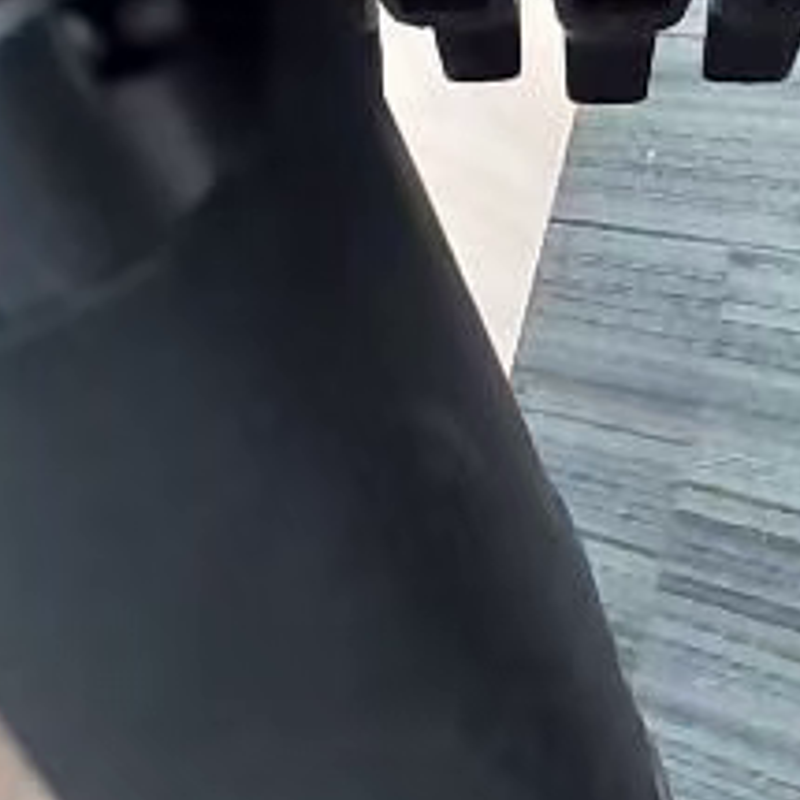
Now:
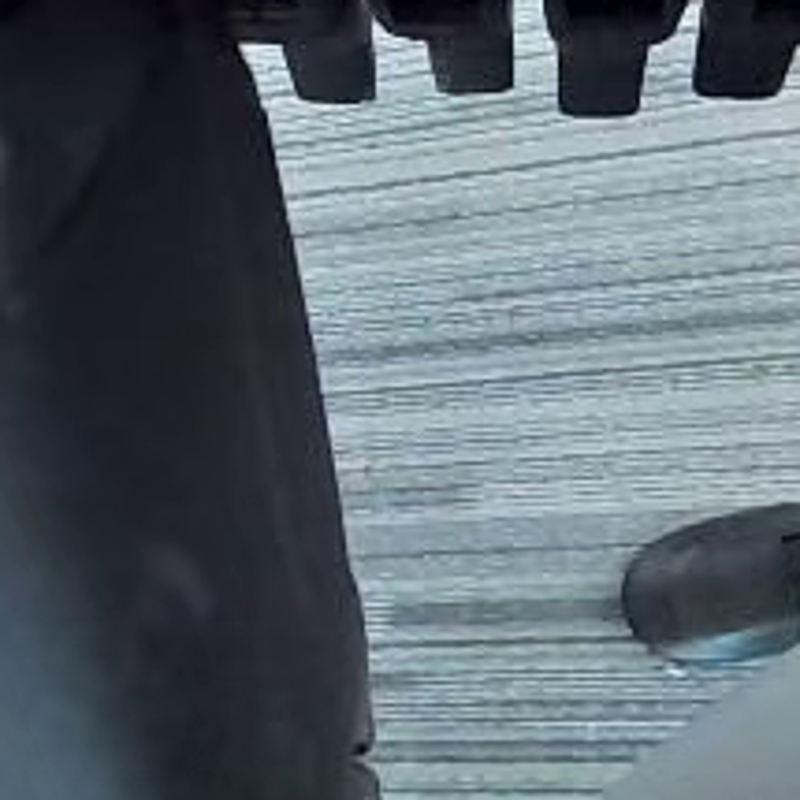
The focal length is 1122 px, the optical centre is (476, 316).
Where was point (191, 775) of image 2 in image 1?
on the gripper
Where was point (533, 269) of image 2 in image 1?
out of view
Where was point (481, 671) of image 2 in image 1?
out of view
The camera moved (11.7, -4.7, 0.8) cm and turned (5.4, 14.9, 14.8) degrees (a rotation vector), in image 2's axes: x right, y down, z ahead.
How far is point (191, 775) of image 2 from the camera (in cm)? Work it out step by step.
Match in image 1: it moves with the camera, so can't triangulate
Estimated depth ~ 5.5 cm
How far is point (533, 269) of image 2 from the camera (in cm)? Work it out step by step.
Match in image 1: out of view, so can't triangulate
Estimated depth ~ 62.3 cm
